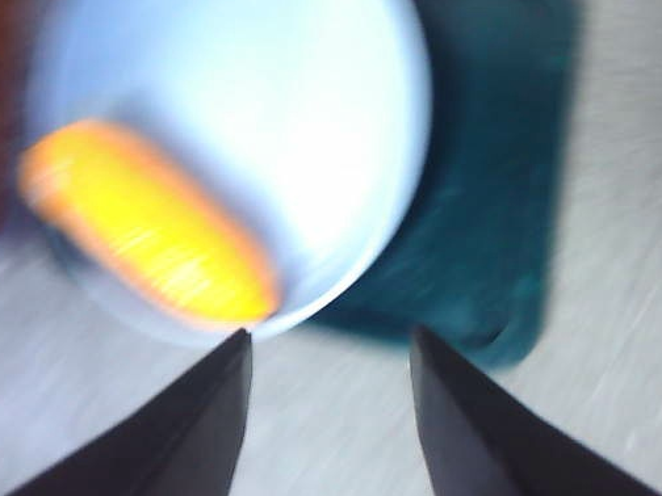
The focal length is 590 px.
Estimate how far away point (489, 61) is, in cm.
23.7
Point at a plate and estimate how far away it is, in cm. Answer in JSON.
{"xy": [255, 63], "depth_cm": 27.7}
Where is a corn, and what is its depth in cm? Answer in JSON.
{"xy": [150, 226], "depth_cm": 25.1}
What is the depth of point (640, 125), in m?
0.215
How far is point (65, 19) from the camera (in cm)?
29.3
